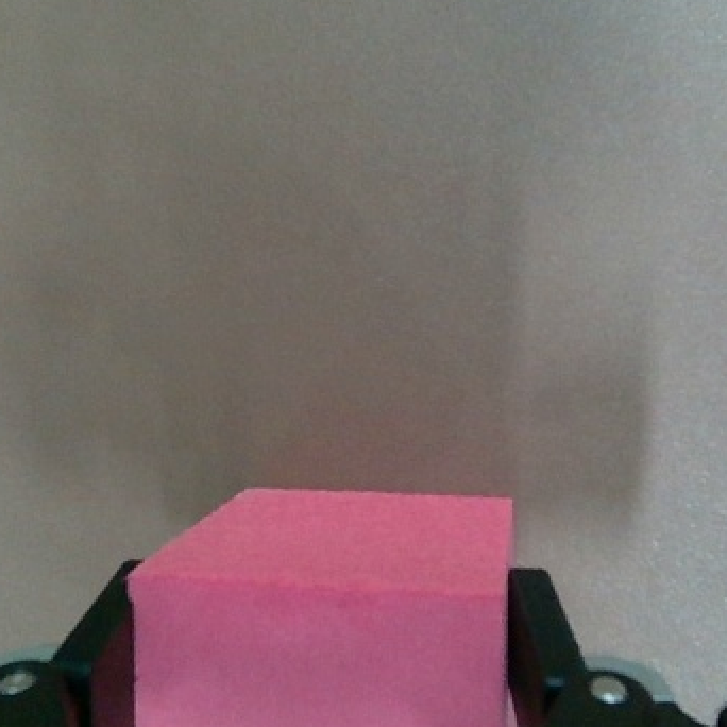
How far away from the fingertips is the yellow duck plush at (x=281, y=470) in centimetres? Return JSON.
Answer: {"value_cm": null}
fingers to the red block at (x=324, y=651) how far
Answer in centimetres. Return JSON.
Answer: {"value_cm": 3.6}
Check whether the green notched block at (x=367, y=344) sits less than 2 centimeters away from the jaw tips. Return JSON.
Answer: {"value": null}
